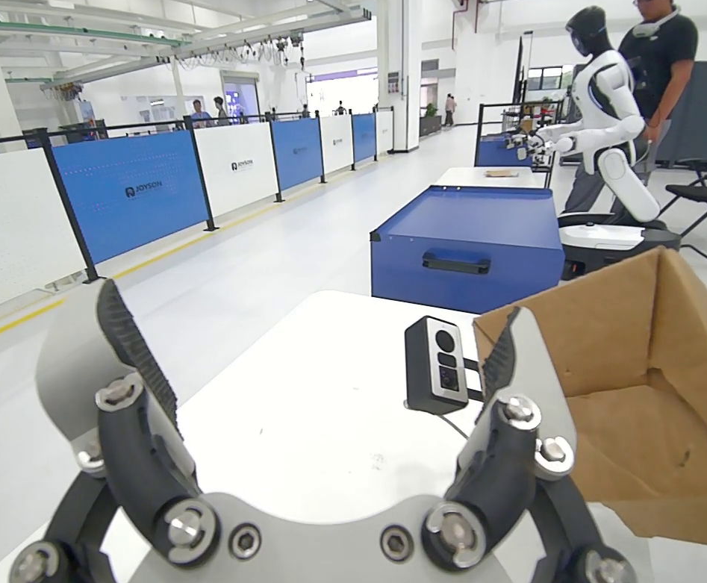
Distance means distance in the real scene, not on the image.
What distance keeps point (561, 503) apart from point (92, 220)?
3360 millimetres

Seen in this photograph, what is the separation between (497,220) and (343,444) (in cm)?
73.9

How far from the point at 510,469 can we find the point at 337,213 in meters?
4.137

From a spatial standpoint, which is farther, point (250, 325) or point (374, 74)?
point (374, 74)

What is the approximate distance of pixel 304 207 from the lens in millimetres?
4438

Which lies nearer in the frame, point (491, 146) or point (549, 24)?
point (491, 146)

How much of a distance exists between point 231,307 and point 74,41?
6.008m

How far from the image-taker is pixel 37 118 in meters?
4.724

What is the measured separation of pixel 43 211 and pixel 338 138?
14.371ft

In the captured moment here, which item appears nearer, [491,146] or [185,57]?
[491,146]

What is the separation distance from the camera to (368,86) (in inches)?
255.21

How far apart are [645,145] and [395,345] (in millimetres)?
2123

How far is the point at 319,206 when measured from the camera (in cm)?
439.8

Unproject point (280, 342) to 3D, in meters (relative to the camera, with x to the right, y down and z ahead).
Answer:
(-0.142, 0.099, 0.687)

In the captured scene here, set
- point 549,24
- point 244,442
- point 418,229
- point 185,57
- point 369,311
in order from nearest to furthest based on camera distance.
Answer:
point 244,442 < point 369,311 < point 418,229 < point 185,57 < point 549,24

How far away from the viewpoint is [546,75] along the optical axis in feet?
20.653

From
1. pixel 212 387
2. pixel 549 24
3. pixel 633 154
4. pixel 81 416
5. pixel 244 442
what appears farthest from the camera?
pixel 549 24

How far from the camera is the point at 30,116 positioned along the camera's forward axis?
464.5cm

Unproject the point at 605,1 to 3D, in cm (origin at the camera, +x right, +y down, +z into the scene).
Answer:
(440.5, -506.2, 618.7)

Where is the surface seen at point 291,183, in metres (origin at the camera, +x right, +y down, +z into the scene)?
(-0.847, -1.486, 4.863)

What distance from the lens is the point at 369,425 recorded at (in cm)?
50.3

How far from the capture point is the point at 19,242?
85.85 inches

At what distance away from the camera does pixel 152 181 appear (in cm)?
304.6
